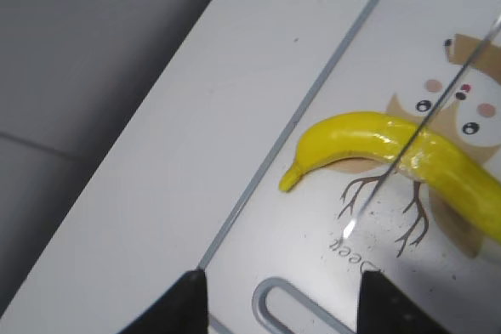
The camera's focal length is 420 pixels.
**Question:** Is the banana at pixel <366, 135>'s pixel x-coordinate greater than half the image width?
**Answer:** Yes.

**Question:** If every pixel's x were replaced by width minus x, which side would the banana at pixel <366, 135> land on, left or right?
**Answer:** Left.

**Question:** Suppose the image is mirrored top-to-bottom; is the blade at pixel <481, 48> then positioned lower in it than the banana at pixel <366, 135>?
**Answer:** Yes.

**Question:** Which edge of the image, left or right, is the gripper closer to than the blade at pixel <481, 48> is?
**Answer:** Left.

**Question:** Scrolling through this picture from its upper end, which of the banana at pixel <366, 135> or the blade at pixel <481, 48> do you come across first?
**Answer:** The blade.

